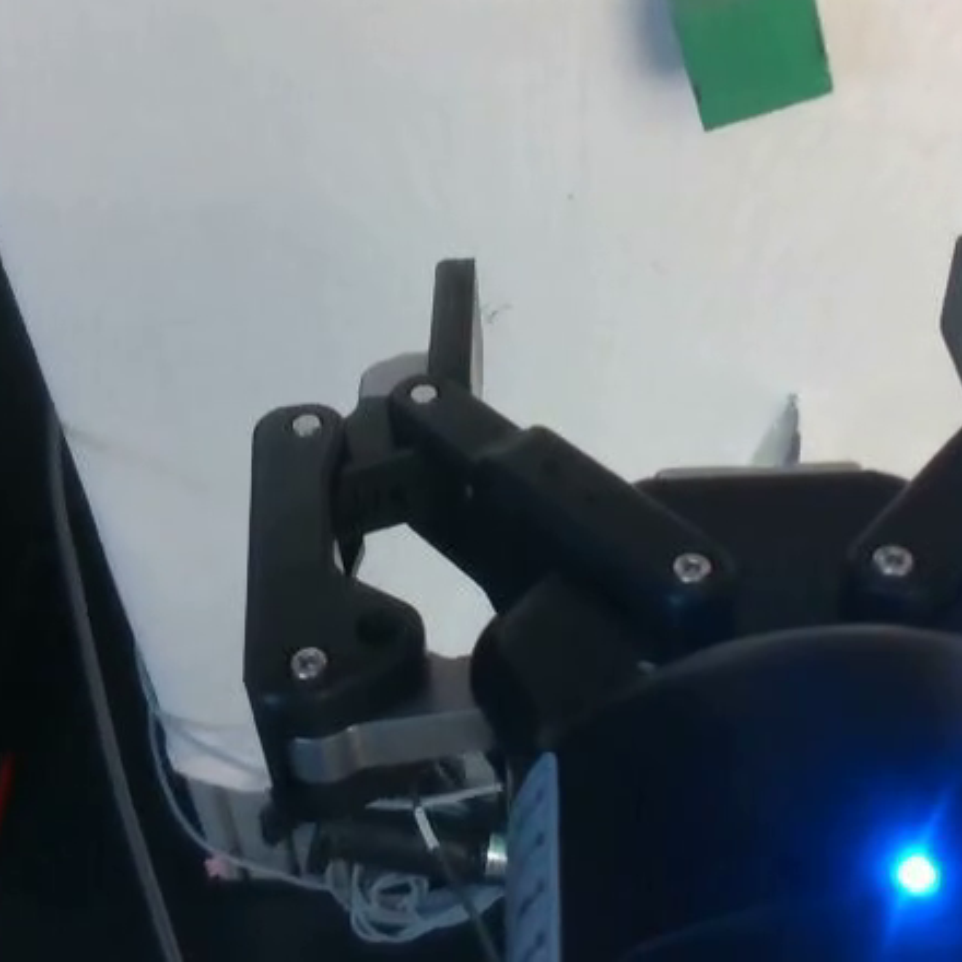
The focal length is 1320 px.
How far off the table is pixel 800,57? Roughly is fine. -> 5 centimeters
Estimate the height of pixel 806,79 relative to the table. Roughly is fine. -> 5 centimeters
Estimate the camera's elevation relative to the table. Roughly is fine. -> 49 centimeters
